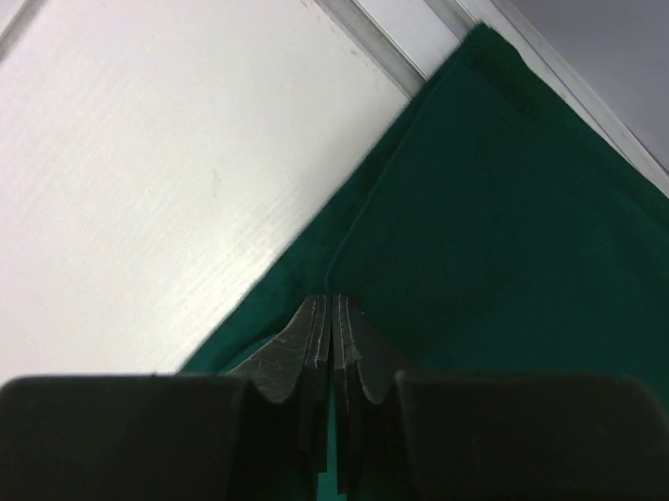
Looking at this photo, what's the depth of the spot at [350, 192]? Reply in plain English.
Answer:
7.1 inches, roughly.
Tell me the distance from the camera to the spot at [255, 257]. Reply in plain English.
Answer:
Around 7.4 inches.
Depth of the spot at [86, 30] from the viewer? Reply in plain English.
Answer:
It's roughly 6.8 inches from the lens.
